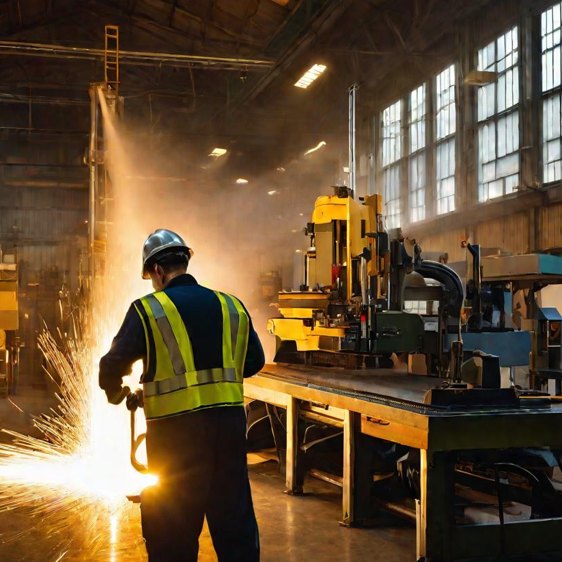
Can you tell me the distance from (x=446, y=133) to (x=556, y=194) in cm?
343

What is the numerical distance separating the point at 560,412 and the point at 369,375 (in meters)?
1.84

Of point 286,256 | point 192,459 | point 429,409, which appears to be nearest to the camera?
point 192,459

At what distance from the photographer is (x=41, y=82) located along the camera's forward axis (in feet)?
51.9

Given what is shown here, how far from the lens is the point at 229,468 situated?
300 cm

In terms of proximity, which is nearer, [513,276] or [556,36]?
[513,276]

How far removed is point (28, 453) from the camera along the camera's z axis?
6.72 meters

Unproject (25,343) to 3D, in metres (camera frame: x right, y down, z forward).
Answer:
(-5.13, 1.25, 15.42)

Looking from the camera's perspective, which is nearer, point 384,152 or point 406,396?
point 406,396

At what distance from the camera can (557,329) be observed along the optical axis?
261 inches

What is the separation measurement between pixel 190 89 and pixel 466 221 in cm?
671

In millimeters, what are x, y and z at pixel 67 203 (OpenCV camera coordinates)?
(-5330, -1942, 19146)

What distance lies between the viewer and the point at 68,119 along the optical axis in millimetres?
18031

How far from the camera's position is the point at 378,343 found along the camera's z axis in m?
5.11

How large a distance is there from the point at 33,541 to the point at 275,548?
4.64 feet

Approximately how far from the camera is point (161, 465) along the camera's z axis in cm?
294

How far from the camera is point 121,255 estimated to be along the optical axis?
10.8 metres

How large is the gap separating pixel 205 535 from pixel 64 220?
15650mm

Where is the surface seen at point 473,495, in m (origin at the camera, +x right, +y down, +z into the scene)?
(1.37, 1.52, 5.39)

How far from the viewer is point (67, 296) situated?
14.3 m

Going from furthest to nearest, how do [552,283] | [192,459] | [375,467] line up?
[552,283] > [375,467] > [192,459]

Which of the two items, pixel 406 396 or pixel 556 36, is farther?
pixel 556 36

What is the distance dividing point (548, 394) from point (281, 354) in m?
2.57
